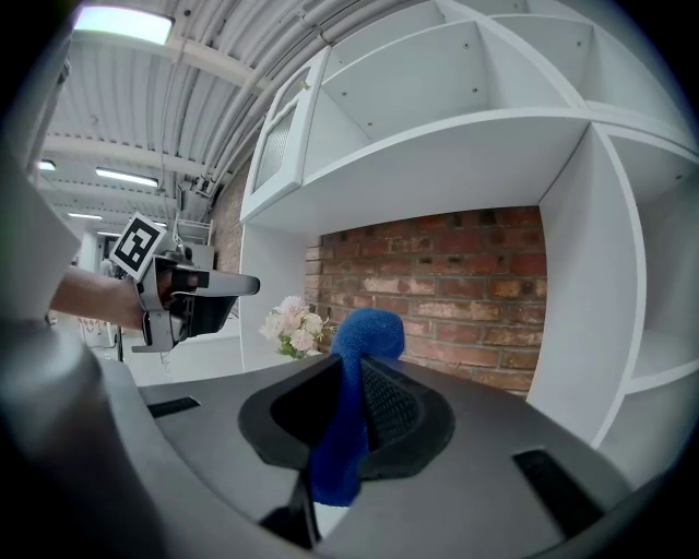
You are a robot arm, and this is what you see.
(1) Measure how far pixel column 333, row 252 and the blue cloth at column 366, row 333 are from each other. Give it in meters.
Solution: My estimate is 0.545 meters.
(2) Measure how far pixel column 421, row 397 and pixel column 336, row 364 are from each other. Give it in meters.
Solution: My estimate is 0.056 meters.
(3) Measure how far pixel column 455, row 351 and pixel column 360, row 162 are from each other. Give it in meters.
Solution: My estimate is 0.468 meters.
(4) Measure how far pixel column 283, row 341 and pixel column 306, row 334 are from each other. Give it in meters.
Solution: My estimate is 0.067 meters.
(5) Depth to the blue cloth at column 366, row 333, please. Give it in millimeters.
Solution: It's 106 millimeters away.
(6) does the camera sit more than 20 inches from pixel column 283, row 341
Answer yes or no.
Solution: No
